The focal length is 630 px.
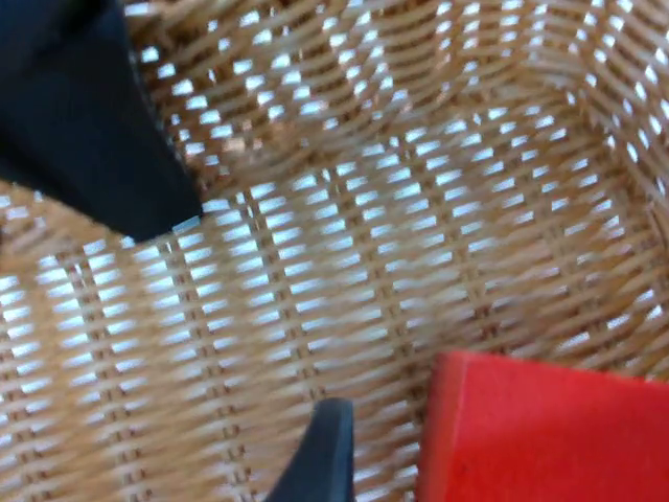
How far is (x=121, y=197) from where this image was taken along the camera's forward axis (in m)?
0.155

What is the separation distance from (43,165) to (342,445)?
0.091 meters

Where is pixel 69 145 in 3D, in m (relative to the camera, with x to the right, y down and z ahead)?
(-0.056, -0.026, 0.136)

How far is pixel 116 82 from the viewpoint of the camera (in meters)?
0.131

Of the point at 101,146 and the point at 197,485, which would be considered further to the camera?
the point at 197,485

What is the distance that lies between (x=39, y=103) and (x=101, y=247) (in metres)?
0.062

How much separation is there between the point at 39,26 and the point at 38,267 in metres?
0.082

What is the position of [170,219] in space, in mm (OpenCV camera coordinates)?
(-44, -14, 172)

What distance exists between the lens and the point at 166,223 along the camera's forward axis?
0.173 metres

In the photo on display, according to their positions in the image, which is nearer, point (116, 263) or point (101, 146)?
point (101, 146)

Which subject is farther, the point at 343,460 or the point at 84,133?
the point at 84,133

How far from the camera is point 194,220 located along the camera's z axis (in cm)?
17.9

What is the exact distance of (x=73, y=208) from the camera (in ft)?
0.510

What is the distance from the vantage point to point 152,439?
16.9 centimetres

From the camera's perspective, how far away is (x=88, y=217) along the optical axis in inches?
6.30

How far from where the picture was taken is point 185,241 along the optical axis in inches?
7.16

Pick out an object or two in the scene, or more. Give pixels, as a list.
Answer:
- red block [543,429]
- basket [367,209]
